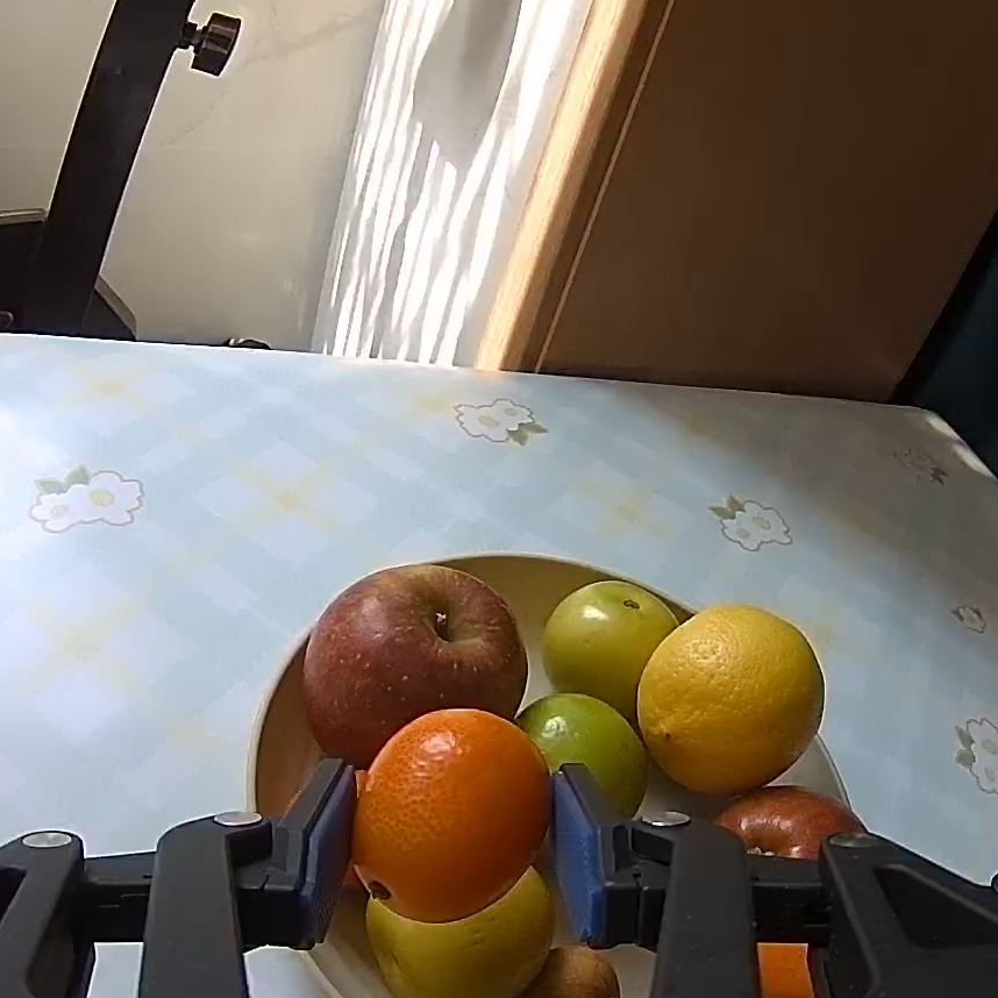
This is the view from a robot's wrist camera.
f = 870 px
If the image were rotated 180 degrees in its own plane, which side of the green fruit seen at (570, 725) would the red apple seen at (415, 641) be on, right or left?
right

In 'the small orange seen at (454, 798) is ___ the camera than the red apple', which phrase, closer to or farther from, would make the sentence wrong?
farther from

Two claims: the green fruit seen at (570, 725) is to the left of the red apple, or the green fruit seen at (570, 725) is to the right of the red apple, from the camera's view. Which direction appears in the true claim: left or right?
right

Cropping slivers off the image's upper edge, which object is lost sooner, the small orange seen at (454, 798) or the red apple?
the red apple

